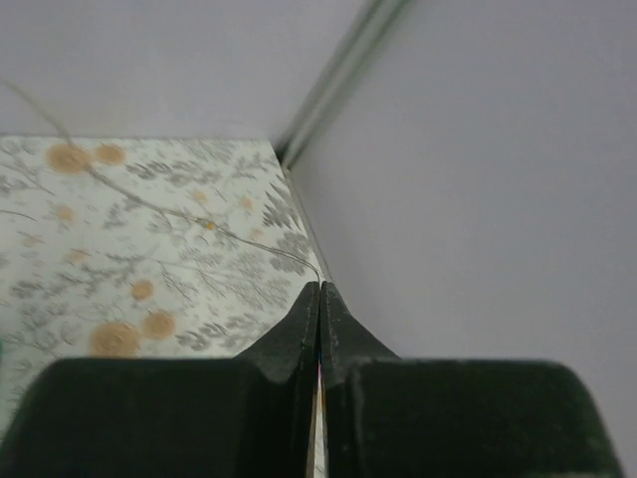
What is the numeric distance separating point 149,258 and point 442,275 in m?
0.302

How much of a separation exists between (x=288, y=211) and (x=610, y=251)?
35.2cm

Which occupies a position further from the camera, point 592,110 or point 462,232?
point 462,232

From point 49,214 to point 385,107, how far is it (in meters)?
0.361

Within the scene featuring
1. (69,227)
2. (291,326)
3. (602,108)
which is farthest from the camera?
(69,227)

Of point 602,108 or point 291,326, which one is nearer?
point 291,326

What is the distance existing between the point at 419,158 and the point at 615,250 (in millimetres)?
193

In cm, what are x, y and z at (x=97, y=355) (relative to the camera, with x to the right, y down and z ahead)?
(-19.7, 9.7, 33.7)

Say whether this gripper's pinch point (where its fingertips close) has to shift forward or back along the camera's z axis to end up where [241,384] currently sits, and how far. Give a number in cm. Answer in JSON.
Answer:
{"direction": "back", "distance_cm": 11.7}

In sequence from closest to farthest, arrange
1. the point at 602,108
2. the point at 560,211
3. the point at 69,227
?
the point at 602,108 < the point at 560,211 < the point at 69,227

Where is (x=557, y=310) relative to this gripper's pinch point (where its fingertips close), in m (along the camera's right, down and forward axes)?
(0.194, 0.035, 0.167)

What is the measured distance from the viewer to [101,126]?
1.393ft

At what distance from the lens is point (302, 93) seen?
0.496m

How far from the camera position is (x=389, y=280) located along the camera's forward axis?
0.462 m

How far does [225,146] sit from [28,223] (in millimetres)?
242

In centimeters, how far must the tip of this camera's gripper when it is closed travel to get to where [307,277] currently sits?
33.5

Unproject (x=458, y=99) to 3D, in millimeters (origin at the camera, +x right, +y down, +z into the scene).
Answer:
(127, -135, 362)

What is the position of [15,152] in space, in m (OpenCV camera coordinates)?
(-0.305, -0.090, 0.383)

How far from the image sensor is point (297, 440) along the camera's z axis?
57 millimetres

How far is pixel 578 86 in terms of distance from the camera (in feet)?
0.934

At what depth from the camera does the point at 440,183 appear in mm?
390

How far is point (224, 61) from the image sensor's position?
40.7 cm

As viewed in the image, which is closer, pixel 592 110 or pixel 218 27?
pixel 592 110

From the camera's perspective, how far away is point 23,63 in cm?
33.1

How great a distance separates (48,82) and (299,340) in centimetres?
40.2

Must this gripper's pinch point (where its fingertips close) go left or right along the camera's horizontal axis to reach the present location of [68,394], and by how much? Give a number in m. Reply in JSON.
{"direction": "left", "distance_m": 0.019}

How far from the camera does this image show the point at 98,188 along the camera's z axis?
40.7 centimetres
